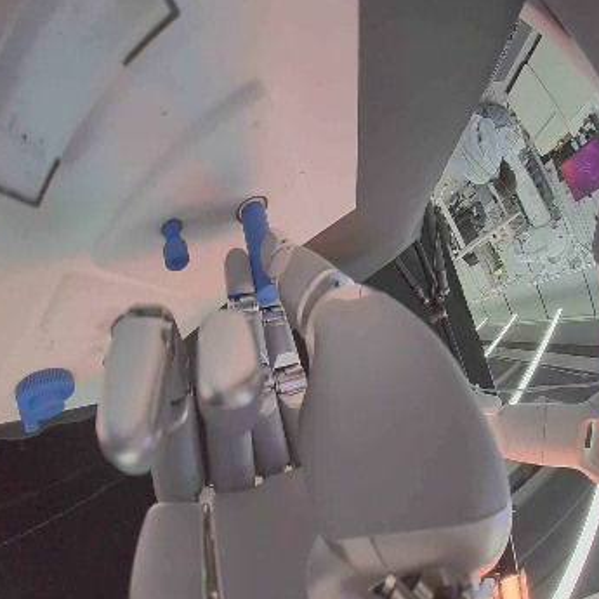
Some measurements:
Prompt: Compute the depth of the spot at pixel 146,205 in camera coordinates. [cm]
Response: Around 10.1 cm.

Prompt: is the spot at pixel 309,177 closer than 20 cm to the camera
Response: yes

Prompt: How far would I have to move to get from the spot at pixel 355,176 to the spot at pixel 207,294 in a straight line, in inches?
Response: ~6.1 in

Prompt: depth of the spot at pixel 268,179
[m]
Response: The camera is 0.139 m from the spot at pixel 268,179.

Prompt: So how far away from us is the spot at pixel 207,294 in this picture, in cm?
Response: I'd estimate 21.0 cm.

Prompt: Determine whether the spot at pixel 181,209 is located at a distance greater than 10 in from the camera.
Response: no

